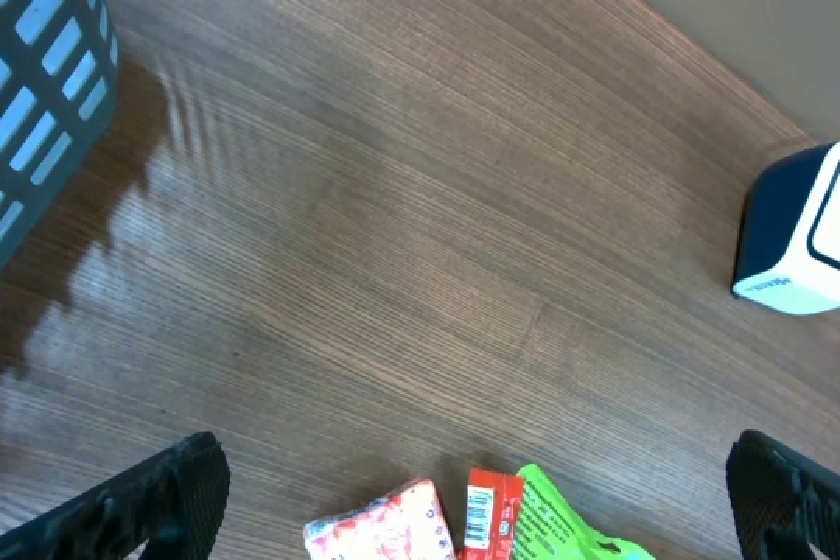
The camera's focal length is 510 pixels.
Compute the lateral displacement of the green packet from the center of the fingertips.
Options: 1.8 inches to the left | 1.8 inches to the right
1.8 inches to the right
Along the approach direction, how far must the gripper still advance to reach the green packet?
Options: 5.6 inches | 26.8 inches | 12.2 inches
5.6 inches
For the green packet, give the up-or-down offset from the gripper's boresight in the wrist image.
Options: 8.2 inches up | 8.2 inches down
8.2 inches down
